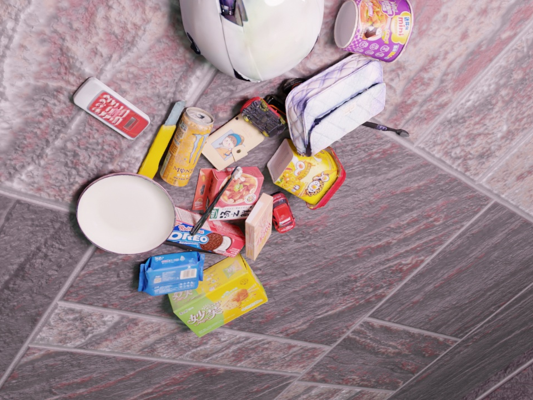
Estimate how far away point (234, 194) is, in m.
1.045
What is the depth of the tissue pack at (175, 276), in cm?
117.2
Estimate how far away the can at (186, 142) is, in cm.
94.7
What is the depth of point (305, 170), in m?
0.993
